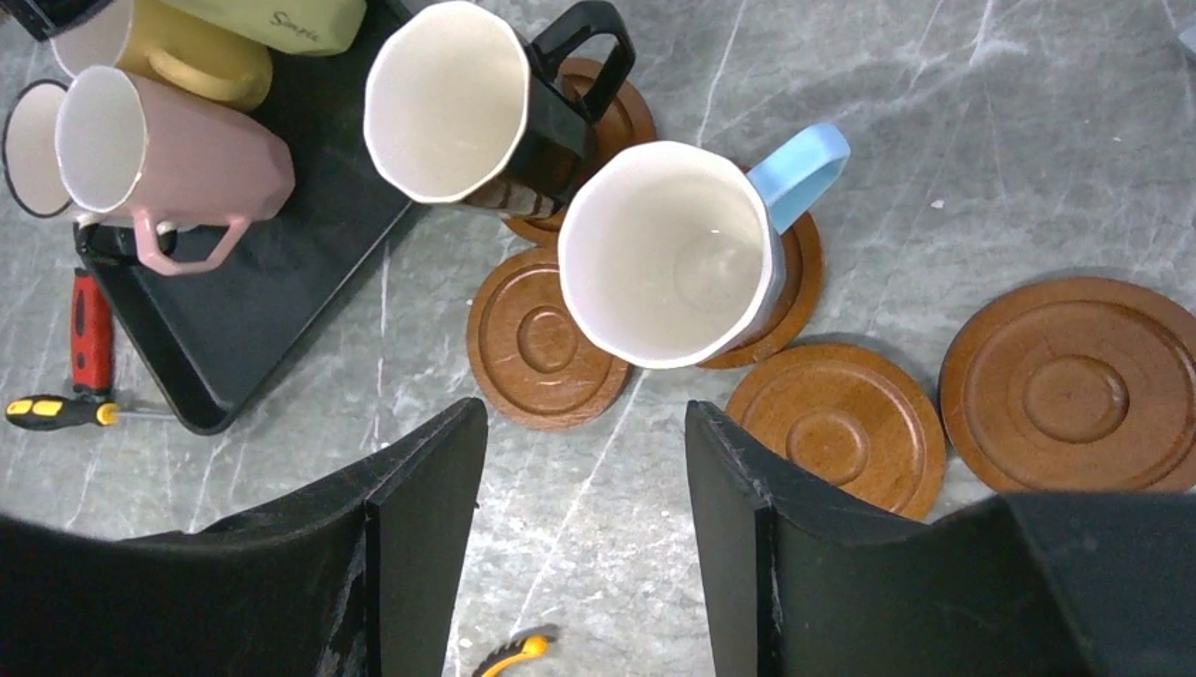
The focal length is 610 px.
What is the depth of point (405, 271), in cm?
41.4
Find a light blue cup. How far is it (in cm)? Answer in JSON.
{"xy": [670, 250], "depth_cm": 30.7}
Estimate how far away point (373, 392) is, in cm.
42.7
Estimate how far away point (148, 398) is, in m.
0.51
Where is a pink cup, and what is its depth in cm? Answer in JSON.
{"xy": [168, 161], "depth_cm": 34.7}
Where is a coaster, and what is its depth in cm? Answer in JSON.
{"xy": [828, 402], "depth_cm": 31.3}
